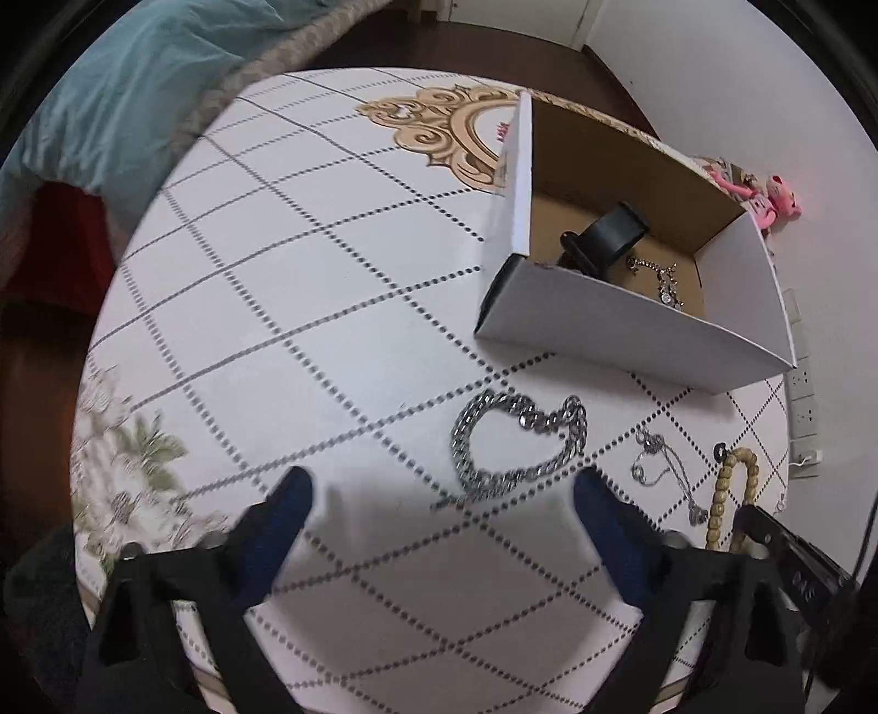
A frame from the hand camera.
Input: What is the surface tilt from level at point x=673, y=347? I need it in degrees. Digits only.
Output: 89
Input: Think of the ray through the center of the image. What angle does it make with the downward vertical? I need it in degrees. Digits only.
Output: 19
